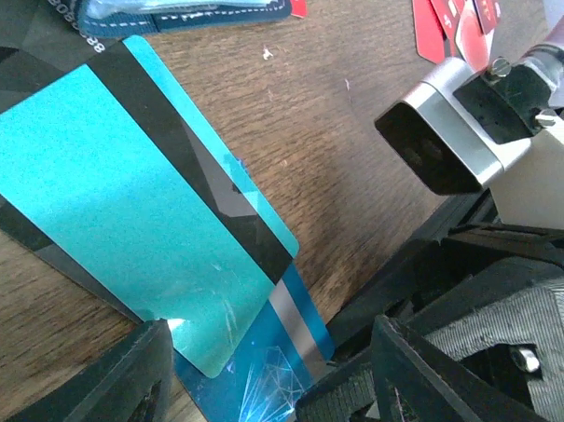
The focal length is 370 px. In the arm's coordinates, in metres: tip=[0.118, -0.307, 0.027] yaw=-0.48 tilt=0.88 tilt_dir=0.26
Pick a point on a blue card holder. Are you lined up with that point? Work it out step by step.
Blue card holder: pixel (117, 25)
Going straight down, the gripper lands at: (225, 328)
Error right in the picture ≈ -0.035 m
Error up in the picture ≈ 0.083 m
Picture right, in the arm's axes = (cos(yaw), sin(yaw)) = (cos(-0.48), sin(-0.48)) = (0.887, -0.462)
Picture up, in the arm's axes = (-sin(yaw), cos(yaw)) = (0.462, 0.887)
Move = error right · picture right + error up · picture up = -0.035 · (0.887, -0.462) + 0.083 · (0.462, 0.887) = (0.007, 0.090) m
New position = tip + move = (0.118, -0.307) + (0.007, 0.090) = (0.125, -0.217) m
Distance to move = √(0.007² + 0.090²) = 0.090 m
Lined up (within 0.02 m)? 0.090 ≥ 0.02, so no
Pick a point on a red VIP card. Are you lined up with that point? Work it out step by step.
Red VIP card: pixel (492, 14)
Going straight down, the gripper lands at: (225, 328)
Error right in the picture ≈ 0.264 m
Error up in the picture ≈ 0.218 m
Picture right, in the arm's axes = (cos(yaw), sin(yaw)) = (cos(-0.48), sin(-0.48)) = (0.887, -0.462)
Picture up, in the arm's axes = (-sin(yaw), cos(yaw)) = (0.462, 0.887)
Move = error right · picture right + error up · picture up = 0.264 · (0.887, -0.462) + 0.218 · (0.462, 0.887) = (0.335, 0.071) m
New position = tip + move = (0.118, -0.307) + (0.335, 0.071) = (0.453, -0.236) m
Distance to move = √(0.335² + 0.071²) = 0.342 m
Lined up (within 0.02 m)? 0.342 ≥ 0.02, so no
